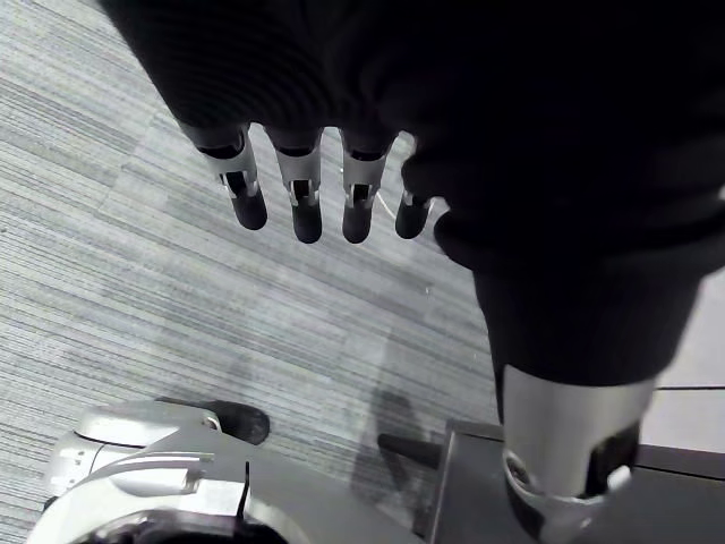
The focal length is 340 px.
The point at x=228, y=358 is at a depth of 56.8 cm.
The scene depth at the point at x=79, y=472 is 23.4 cm.
In the real scene, the point at x=670, y=455 and the point at x=197, y=195 are separated by 68.3 cm, point to point.
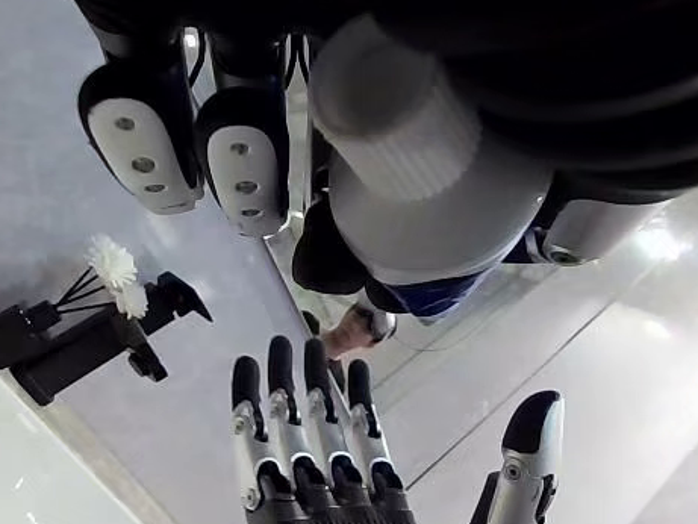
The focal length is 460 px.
The point at x=202, y=215 is at a depth of 54.3 cm.
The scene depth at the point at x=102, y=12 is 7.1 cm.
In the real scene, the point at x=102, y=12 and the point at x=397, y=385 are separated by 77.6 cm, point to point.
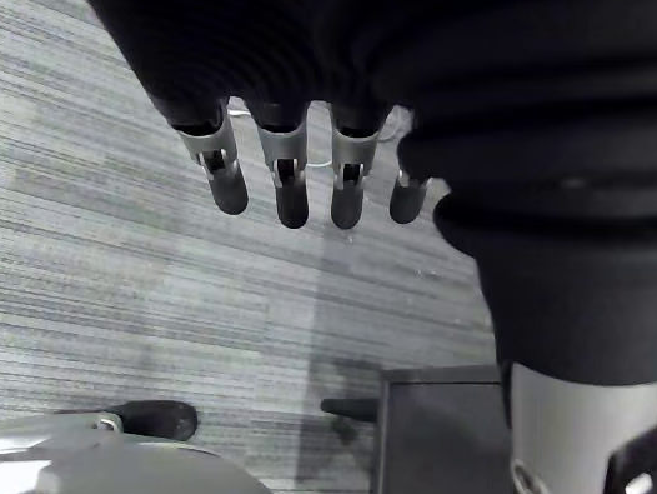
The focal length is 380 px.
The point at x=285, y=382 is at a depth of 62.5 cm.
The scene depth at the point at x=215, y=65 is 8.3 cm.
In the real scene, the point at x=321, y=443 and the point at x=165, y=66 are separated by 65.3 cm, point to point.
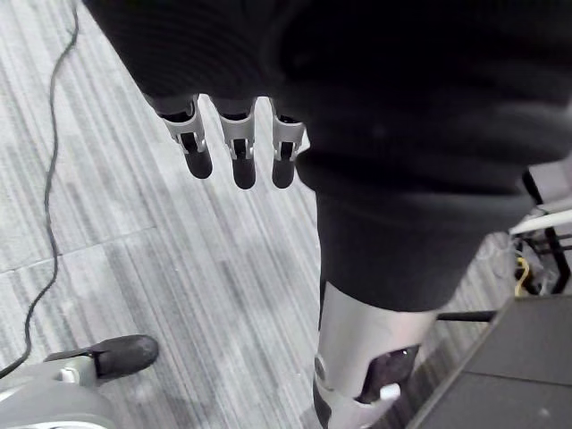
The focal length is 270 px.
The point at x=85, y=307 is at a depth of 51.6 cm.
The scene depth at the point at x=462, y=247 is 6.2 cm.
In the real scene, the point at x=184, y=198 and the point at x=281, y=136 are separated by 54.4 cm, point to point.
